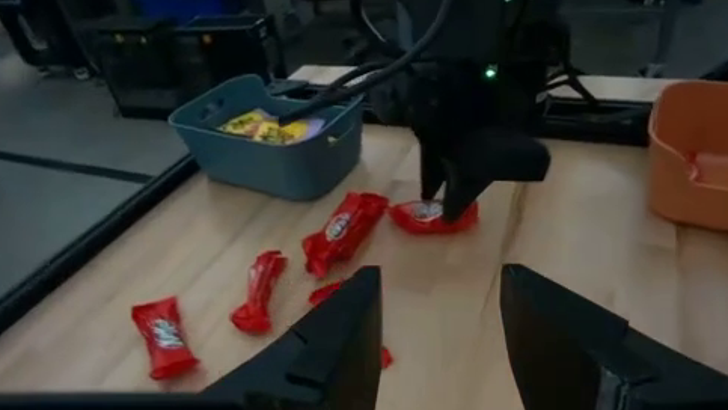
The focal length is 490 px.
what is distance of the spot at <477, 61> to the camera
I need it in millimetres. Approx. 312 millimetres
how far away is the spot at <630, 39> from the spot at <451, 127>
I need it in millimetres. Approx. 2863 millimetres
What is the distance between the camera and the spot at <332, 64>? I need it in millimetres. Approx. 3068 millimetres
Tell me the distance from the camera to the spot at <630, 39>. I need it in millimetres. Approx. 2686 millimetres
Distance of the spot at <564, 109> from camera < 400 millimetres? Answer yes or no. No
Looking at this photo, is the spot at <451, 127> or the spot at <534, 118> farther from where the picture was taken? The spot at <534, 118>
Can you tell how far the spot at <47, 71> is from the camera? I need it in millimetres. Approx. 3861 millimetres
